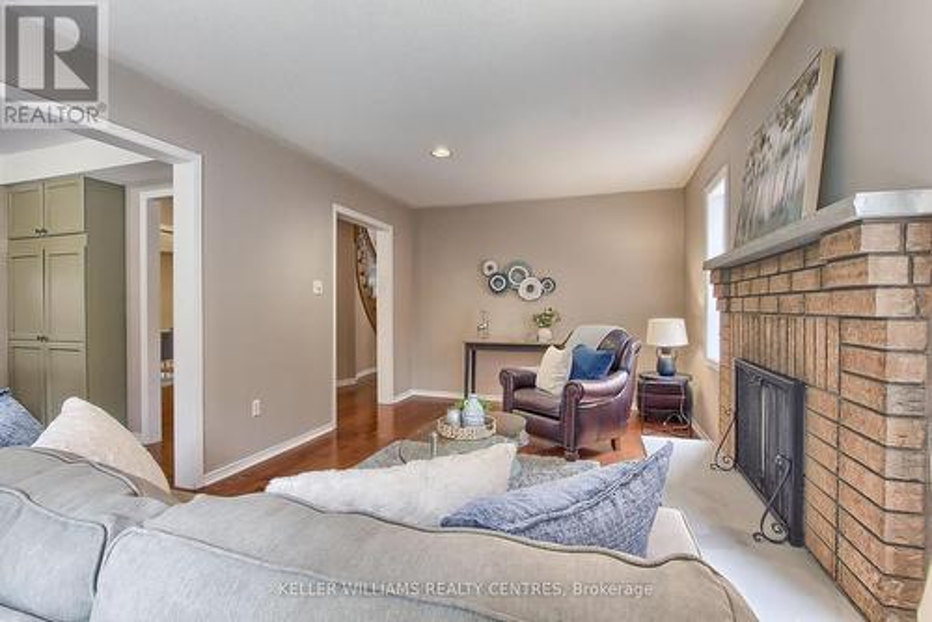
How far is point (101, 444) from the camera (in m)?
1.11
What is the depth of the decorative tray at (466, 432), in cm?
240.0
